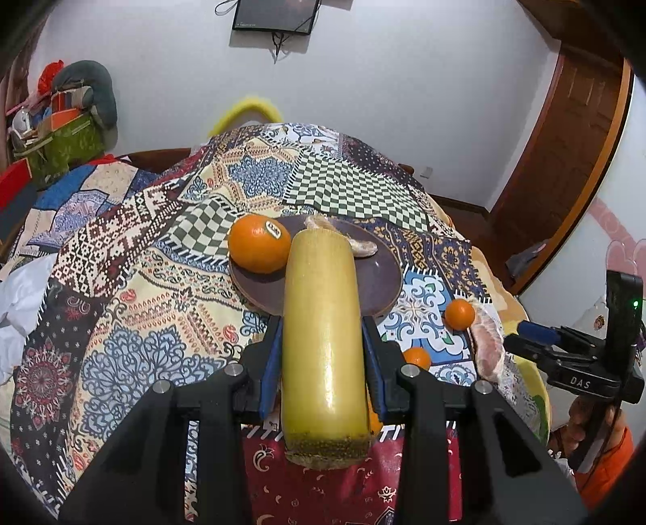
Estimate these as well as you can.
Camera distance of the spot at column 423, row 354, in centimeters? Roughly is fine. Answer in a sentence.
The camera's distance to the spot at column 423, row 354 comes out to 19 cm.
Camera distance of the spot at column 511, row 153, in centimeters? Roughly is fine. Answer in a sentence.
The camera's distance to the spot at column 511, row 153 comes out to 156 cm.
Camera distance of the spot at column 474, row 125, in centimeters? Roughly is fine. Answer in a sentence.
The camera's distance to the spot at column 474, row 125 comes out to 137 cm.
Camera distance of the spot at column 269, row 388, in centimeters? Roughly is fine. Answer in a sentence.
The camera's distance to the spot at column 269, row 388 comes out to 8 cm.
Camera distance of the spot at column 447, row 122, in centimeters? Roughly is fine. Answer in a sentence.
The camera's distance to the spot at column 447, row 122 comes out to 136 cm.
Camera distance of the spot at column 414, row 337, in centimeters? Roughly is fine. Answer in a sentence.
The camera's distance to the spot at column 414, row 337 comes out to 24 cm.
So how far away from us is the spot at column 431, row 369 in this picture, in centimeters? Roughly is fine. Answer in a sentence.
The estimated depth of the spot at column 431, row 369 from the camera is 21 cm.
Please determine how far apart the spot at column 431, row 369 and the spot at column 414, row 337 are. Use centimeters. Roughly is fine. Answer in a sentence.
The distance of the spot at column 431, row 369 from the spot at column 414, row 337 is about 4 cm.
